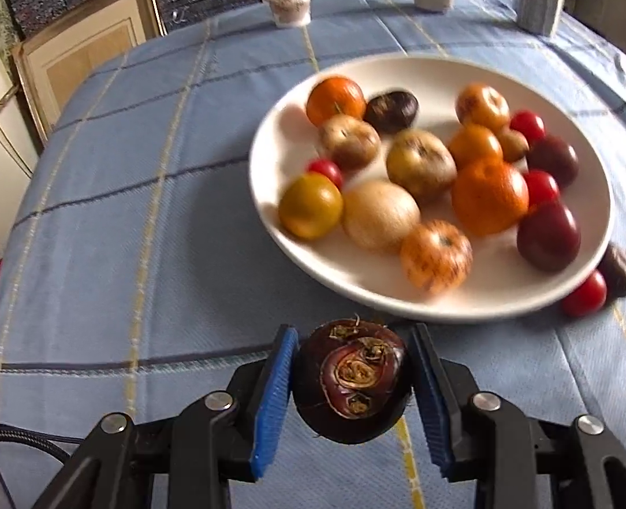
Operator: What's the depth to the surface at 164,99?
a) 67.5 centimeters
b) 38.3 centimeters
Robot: b
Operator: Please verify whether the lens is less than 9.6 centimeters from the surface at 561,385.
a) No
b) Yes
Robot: a
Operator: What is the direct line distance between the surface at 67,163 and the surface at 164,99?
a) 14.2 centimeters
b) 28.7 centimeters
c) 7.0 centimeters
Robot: a
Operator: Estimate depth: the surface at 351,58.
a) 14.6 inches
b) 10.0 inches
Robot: a
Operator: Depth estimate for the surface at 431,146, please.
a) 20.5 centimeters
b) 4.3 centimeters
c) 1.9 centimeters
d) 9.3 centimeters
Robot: a
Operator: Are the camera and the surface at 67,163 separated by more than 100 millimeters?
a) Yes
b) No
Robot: a
